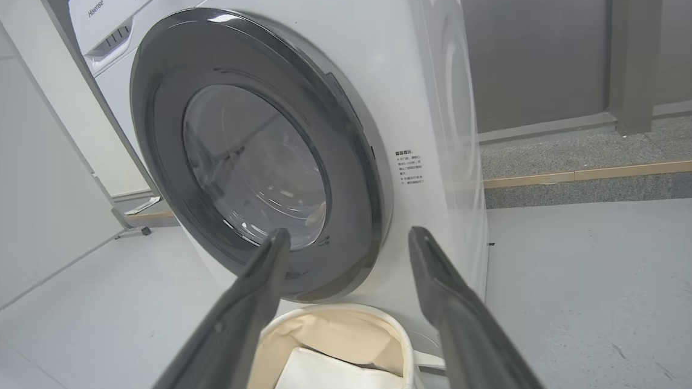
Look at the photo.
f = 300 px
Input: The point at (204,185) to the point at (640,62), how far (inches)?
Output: Looks like 50.4 inches.
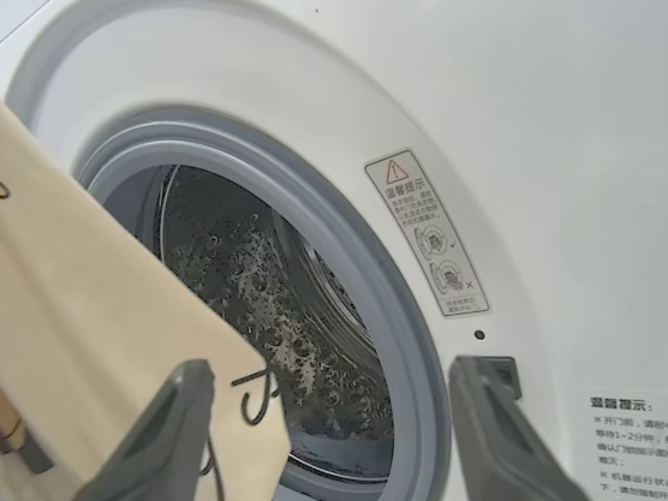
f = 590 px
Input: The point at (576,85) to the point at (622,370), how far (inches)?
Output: Looks like 4.3 inches.
